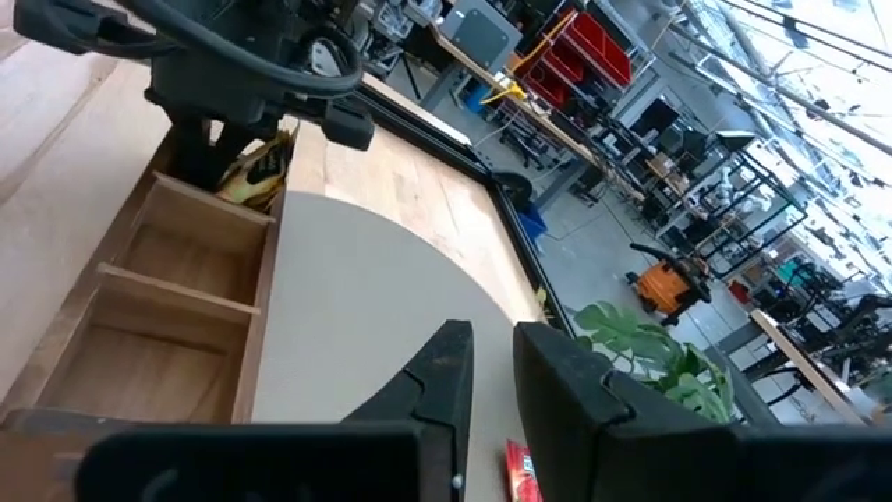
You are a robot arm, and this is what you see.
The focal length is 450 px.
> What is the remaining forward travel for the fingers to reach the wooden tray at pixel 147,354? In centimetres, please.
about 9.9 centimetres
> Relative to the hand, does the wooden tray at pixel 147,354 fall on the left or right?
left
